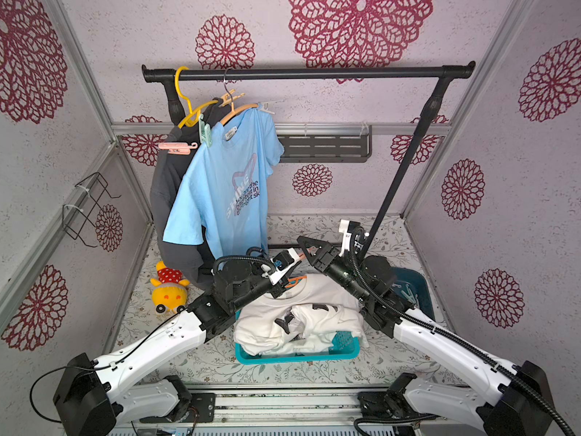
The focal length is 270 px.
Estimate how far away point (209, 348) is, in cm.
86.0
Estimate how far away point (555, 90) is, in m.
0.632
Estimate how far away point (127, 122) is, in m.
0.936
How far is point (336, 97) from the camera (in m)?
0.885
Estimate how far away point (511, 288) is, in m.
0.751
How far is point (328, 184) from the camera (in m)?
1.162
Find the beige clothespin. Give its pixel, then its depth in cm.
(226, 99), 69.3 cm
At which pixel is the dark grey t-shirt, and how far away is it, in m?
(168, 171), 0.569 m
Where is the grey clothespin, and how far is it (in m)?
(265, 107), 0.688 m
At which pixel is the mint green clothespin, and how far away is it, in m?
(204, 128), 0.498 m
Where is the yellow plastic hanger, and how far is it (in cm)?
(194, 117), 62.0 cm
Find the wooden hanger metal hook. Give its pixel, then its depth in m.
(234, 112), 0.587 m
